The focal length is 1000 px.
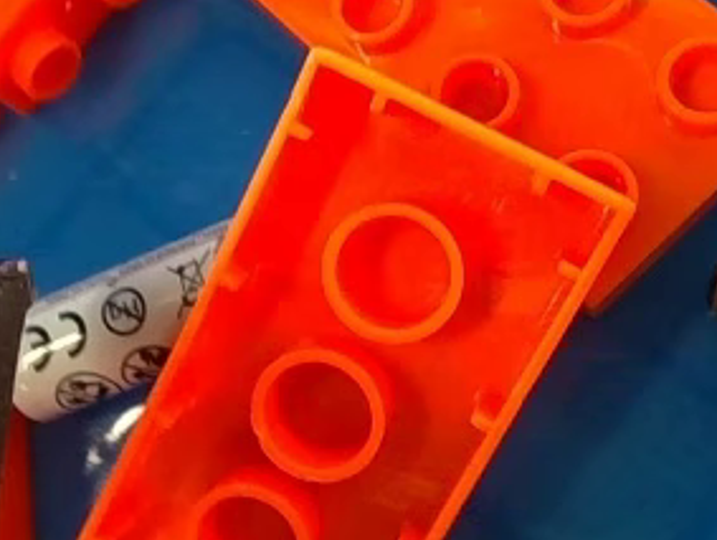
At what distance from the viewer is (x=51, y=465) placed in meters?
0.121

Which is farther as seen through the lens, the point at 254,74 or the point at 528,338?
the point at 254,74

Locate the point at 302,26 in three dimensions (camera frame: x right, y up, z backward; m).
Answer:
(-0.007, 0.028, -0.115)

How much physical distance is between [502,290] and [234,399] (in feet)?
0.093

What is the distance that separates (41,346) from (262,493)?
3.6cm

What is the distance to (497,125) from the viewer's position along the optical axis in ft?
0.350

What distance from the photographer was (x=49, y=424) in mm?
122

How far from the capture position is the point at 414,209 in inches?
3.76

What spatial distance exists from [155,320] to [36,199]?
0.109 feet

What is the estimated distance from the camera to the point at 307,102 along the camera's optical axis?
9.4 cm

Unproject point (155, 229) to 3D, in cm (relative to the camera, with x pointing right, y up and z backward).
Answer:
(-2.6, 0.5, -12.8)

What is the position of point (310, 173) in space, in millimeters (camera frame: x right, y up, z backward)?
(-5, 9, -97)

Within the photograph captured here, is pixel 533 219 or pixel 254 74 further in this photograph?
pixel 254 74

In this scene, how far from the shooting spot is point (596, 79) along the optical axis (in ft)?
0.352

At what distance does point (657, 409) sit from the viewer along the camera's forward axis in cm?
10.8

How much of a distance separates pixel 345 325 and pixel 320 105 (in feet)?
0.070

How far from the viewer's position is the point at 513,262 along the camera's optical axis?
0.096 m

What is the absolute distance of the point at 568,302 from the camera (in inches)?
3.63

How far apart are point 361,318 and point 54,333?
0.133 feet
